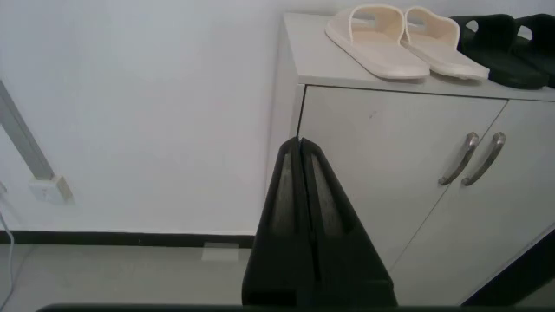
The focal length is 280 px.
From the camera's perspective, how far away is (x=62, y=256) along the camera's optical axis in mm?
716

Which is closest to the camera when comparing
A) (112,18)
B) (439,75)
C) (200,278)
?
(439,75)

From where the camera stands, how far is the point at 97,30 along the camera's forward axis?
1.416 feet

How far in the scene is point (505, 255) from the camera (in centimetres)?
47.4

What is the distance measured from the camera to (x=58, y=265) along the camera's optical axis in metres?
0.702

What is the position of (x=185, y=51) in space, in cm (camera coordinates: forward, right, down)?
(45.8, -14.7, -17.0)

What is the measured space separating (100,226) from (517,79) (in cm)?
84.0

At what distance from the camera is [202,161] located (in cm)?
59.5

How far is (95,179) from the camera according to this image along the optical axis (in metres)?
0.612

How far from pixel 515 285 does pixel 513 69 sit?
1.862ft

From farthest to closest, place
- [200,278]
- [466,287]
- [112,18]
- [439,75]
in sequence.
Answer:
[200,278]
[466,287]
[112,18]
[439,75]

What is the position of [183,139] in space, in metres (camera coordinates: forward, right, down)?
(0.559, -0.183, -0.035)

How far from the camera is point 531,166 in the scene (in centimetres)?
34.0

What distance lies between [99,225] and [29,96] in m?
0.352

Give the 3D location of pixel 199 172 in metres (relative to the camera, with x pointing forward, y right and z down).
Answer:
(0.614, -0.165, 0.034)

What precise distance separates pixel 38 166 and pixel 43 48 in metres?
0.256

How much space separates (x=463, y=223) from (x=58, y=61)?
66.9 cm

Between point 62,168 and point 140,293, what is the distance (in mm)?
340

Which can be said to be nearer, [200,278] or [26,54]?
[26,54]

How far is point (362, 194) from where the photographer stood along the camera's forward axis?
1.141 feet

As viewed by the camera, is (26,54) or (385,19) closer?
(385,19)

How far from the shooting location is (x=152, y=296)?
67.9cm

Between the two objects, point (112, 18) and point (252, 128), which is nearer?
point (112, 18)
